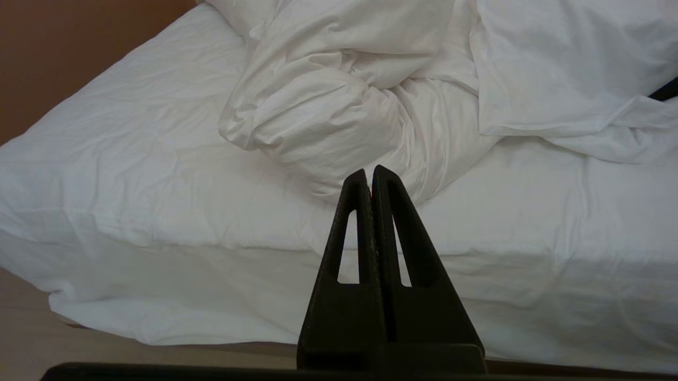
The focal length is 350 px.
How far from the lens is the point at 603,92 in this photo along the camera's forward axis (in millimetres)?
500

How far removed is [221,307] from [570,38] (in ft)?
2.237

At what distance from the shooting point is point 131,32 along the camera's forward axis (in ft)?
6.163

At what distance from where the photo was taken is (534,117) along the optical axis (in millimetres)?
476

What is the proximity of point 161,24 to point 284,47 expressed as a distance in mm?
2172

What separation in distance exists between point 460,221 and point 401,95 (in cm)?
18.2

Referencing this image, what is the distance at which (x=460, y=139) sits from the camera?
1.479 feet

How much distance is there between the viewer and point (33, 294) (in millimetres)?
1051

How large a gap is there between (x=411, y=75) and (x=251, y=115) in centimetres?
24.2

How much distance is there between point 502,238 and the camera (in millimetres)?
429

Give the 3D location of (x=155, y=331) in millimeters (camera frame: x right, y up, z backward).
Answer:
(-329, -243, -619)

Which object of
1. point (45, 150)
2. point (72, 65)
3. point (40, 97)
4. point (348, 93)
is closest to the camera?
point (348, 93)

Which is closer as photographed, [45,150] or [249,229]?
[249,229]

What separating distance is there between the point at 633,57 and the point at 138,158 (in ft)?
2.421

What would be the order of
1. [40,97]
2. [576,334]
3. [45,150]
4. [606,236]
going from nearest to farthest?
[606,236]
[576,334]
[45,150]
[40,97]

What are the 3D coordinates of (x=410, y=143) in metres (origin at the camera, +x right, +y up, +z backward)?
(0.088, 0.065, -0.428)

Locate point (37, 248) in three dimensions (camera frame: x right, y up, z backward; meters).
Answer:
(-0.506, -0.089, -0.580)

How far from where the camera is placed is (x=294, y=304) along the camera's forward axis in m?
0.532

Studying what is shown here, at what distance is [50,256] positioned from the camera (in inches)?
23.13

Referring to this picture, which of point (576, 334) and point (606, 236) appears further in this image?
point (576, 334)

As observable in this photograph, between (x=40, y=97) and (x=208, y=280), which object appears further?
(x=40, y=97)

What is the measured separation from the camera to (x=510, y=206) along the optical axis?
445mm

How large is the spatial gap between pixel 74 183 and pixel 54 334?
2.315 ft
